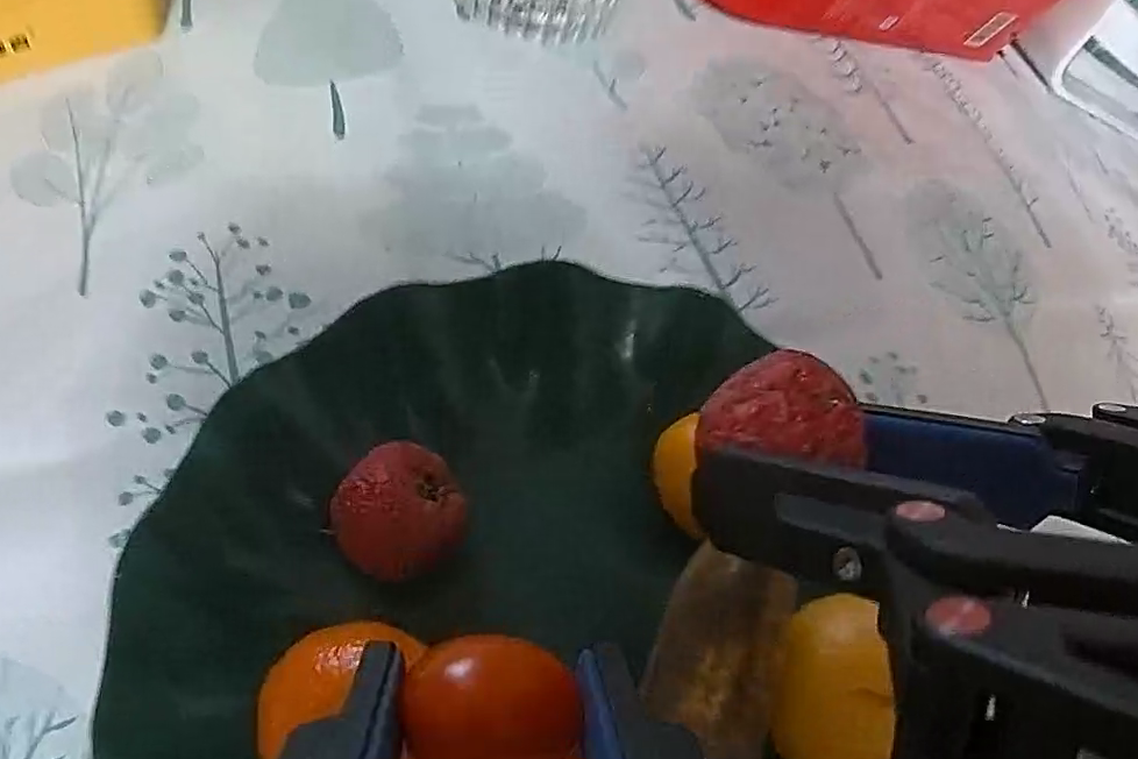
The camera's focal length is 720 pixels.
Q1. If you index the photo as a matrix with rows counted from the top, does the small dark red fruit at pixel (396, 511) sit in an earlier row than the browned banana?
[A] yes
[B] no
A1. A

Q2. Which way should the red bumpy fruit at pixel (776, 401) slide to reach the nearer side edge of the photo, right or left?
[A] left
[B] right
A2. B

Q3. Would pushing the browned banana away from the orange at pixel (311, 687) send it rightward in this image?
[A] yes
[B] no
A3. A

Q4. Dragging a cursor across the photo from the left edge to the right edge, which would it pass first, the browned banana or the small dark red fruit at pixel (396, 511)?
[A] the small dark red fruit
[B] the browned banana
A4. A

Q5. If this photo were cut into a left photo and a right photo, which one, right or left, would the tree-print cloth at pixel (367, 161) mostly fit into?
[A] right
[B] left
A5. B

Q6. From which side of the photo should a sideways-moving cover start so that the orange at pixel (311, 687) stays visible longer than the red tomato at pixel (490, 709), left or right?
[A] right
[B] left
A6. A

